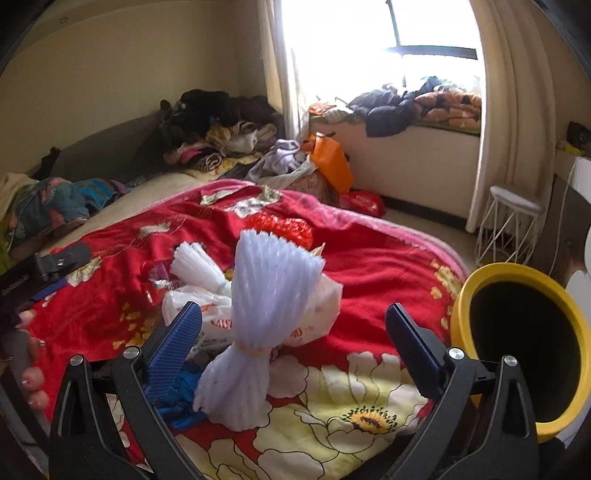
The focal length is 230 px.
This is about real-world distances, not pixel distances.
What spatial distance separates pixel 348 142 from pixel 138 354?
72.35 inches

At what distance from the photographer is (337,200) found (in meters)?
1.659

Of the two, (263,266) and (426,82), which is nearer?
(263,266)

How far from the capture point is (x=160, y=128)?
1.521 m

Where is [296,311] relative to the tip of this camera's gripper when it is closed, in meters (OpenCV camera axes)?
(0.000, 0.008, 0.015)

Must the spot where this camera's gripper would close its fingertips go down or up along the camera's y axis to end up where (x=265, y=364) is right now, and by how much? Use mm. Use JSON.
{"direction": "down", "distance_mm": 53}

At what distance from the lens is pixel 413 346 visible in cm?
7.9

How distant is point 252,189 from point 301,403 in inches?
22.93

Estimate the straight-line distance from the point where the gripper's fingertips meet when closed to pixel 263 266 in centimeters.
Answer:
3.6

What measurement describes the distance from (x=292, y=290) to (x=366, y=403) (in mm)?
123

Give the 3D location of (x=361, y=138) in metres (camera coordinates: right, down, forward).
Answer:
(0.507, -0.789, 1.534)

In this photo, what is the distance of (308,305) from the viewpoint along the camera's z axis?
172 millimetres

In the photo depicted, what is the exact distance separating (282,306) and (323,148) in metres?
1.515

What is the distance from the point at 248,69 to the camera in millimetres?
2015

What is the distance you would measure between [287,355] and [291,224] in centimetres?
17.7

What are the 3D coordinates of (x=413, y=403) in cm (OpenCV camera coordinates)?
(10.8, 14.6, 14.6)

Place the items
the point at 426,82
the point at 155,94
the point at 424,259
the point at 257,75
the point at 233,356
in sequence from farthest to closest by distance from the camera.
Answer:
the point at 257,75
the point at 155,94
the point at 426,82
the point at 424,259
the point at 233,356

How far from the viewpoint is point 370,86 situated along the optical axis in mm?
1706

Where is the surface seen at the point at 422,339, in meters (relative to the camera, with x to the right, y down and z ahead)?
(0.052, 0.039, 0.076)

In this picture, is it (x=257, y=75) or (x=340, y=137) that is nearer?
(x=340, y=137)

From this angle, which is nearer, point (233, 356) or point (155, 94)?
point (233, 356)

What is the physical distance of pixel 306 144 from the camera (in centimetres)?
161.7

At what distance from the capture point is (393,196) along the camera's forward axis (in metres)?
1.576

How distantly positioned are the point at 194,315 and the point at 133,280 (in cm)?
26.2

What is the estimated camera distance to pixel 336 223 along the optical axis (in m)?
0.439

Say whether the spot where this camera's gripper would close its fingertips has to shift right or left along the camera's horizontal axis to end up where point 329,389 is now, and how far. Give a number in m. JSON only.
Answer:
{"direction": "right", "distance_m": 0.029}

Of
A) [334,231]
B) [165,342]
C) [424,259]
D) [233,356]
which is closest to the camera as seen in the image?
[165,342]
